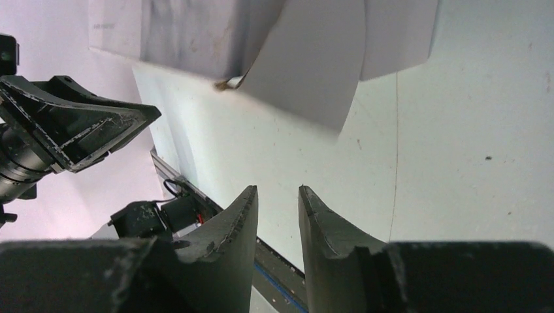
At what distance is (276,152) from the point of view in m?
0.293

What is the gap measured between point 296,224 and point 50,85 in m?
0.310

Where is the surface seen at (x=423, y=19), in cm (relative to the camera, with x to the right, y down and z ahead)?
(7.1, -6.8, 13.8)

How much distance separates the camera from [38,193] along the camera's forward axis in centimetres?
66.3

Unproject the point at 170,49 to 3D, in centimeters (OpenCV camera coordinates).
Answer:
(-4.8, -4.7, 12.2)

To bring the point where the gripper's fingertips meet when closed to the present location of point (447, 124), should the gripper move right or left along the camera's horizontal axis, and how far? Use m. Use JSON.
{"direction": "right", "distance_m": 0.092}

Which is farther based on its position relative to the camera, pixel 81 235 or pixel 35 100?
pixel 81 235

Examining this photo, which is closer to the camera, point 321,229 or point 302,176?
point 321,229

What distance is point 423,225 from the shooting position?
18.3 centimetres

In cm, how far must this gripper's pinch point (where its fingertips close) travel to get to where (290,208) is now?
16.3

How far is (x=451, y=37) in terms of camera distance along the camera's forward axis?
136 millimetres

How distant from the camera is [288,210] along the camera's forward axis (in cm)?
31.2

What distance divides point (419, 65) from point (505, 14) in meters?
0.041

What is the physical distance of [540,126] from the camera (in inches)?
4.76

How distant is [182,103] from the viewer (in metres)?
0.467

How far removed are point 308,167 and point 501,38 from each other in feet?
0.547

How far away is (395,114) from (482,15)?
0.210ft

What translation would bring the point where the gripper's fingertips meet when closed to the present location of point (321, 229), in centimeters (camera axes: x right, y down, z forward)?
(1.3, 0.5, -6.4)

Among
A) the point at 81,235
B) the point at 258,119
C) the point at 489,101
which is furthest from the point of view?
the point at 81,235

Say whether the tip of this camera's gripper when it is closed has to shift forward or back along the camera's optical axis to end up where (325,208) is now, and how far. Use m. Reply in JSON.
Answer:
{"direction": "back", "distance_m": 0.042}

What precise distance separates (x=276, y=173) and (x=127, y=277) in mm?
276

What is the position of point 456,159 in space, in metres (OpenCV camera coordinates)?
(0.097, 0.001, 0.153)

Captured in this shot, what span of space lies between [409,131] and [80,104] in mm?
293

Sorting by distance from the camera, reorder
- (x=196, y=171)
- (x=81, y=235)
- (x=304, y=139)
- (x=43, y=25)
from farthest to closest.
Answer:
(x=81, y=235) → (x=43, y=25) → (x=196, y=171) → (x=304, y=139)

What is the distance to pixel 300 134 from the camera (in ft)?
0.828

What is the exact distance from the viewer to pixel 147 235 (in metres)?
0.501
